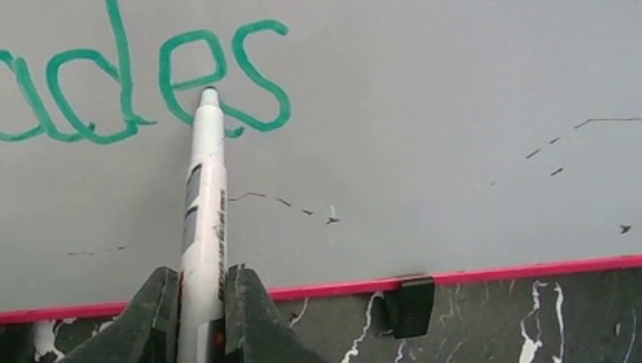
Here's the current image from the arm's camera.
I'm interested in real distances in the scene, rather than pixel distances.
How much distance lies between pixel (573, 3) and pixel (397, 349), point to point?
15.6 cm

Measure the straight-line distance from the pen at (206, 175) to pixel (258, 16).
4.2 cm

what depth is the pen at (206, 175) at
15.6 cm

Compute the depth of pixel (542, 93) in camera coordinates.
19.4 cm

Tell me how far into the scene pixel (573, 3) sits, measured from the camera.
17.5 cm

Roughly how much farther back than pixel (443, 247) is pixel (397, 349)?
3.9 cm

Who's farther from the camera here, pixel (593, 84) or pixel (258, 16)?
Pixel (593, 84)

